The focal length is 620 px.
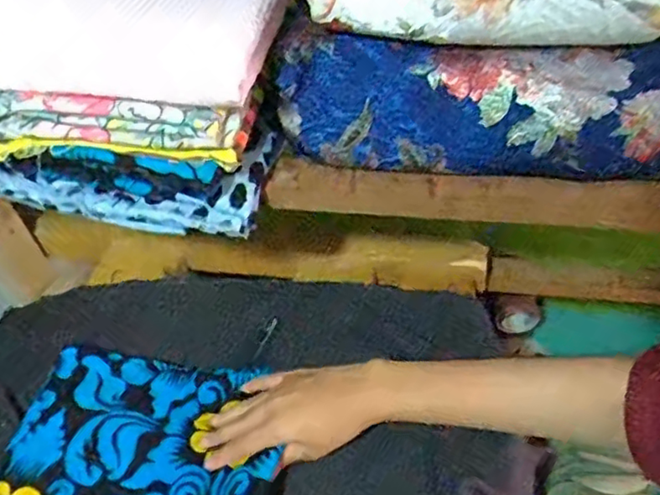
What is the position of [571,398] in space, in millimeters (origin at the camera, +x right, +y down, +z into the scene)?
(174, 109, 443)

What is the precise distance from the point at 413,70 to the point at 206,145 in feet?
0.471

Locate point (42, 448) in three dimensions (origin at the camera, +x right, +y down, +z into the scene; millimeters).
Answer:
(-244, 171, 534)

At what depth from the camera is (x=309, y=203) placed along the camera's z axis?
0.460 metres

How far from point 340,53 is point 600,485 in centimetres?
56.6

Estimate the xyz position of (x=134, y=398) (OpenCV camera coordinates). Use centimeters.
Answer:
(-18.4, 14.3, 59.0)

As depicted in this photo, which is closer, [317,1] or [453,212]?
[317,1]

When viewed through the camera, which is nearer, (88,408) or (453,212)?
(453,212)

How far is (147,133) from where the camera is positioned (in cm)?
41.1

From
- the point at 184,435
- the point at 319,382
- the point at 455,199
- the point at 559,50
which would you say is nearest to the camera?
the point at 559,50

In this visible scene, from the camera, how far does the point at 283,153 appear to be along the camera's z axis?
18.94 inches

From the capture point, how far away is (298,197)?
0.459 metres

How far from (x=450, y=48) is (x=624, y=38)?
0.352ft

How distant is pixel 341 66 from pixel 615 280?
16.41 inches

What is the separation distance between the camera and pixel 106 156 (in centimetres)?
42.0

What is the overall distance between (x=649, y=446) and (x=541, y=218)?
0.547 feet

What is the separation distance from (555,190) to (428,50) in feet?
0.433

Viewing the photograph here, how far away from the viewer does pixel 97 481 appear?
53.1 cm

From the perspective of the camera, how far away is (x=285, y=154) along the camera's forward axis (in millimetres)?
479

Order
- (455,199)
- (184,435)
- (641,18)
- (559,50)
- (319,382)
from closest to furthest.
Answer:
(641,18)
(559,50)
(455,199)
(319,382)
(184,435)

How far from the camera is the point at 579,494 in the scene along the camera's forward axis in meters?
0.695

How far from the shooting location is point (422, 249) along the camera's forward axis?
666 mm

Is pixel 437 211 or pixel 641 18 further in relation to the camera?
pixel 437 211
